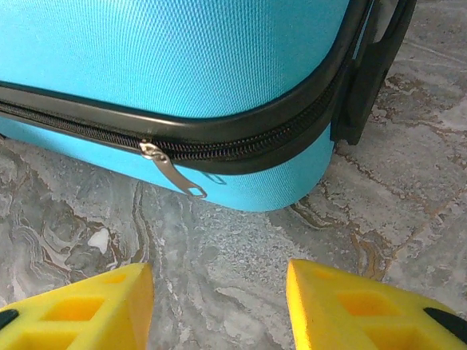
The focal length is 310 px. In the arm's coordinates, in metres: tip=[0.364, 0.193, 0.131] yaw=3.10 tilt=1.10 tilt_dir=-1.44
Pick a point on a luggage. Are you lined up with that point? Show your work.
Luggage: at (167, 37)
Spot straight below the gripper: (282, 327)
Gap right in the picture ≈ 0.001 m
Gap up in the picture ≈ 0.056 m
Picture right, in the arm's axes = (cos(yaw), sin(yaw)) = (cos(3.10), sin(3.10)) = (-0.999, 0.042)
Picture up, in the arm's axes = (-sin(yaw), cos(yaw)) = (-0.042, -0.999)
Move = gap right × picture right + gap up × picture up = 0.001 × (-0.999, 0.042) + 0.056 × (-0.042, -0.999) = (-0.003, -0.056) m
New position = tip + move = (0.364, 0.193) + (-0.003, -0.056) = (0.361, 0.137) m
Length of the move = √((-0.003)² + (-0.056)²) = 0.056 m
Lined up (within 0.02 m)? 0.056 ≥ 0.02, so no
